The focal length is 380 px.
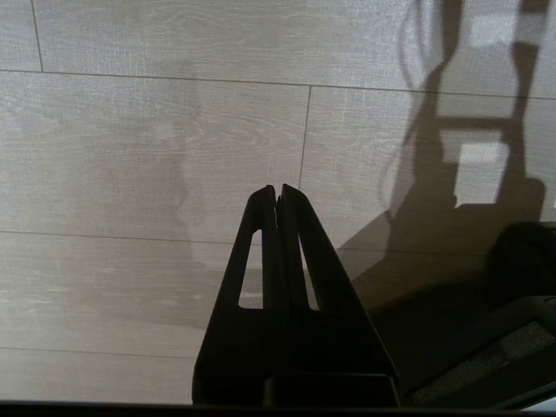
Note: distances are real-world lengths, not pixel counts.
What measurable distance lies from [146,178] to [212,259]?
0.433 ft

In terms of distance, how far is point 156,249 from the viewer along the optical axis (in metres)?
0.47

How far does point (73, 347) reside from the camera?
21.01 inches

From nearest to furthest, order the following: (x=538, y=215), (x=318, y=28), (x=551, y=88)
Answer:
1. (x=318, y=28)
2. (x=551, y=88)
3. (x=538, y=215)

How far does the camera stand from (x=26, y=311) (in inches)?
19.86

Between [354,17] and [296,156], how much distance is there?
15.0 cm

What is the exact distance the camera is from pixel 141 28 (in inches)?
14.59

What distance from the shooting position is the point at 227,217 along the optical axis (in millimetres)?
459

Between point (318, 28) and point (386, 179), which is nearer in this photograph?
point (318, 28)

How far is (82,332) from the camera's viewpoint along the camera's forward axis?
522 millimetres

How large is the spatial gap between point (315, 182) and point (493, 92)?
0.20 m

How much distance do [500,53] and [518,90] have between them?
0.148 ft

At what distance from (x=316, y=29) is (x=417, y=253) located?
0.29 metres

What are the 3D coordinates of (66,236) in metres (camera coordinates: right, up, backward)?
(-0.269, -0.036, -0.459)

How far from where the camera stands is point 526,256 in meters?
0.43

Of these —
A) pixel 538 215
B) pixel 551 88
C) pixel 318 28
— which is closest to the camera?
pixel 318 28

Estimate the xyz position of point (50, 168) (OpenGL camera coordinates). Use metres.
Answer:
(-0.268, 0.047, -0.423)

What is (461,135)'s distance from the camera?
436 millimetres

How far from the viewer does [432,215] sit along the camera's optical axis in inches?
18.66

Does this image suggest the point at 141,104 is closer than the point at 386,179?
Yes

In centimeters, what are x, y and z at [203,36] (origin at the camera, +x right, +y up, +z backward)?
(-7.5, 17.3, -37.8)

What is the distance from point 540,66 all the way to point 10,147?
0.58 meters

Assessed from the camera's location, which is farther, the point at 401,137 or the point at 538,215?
the point at 538,215
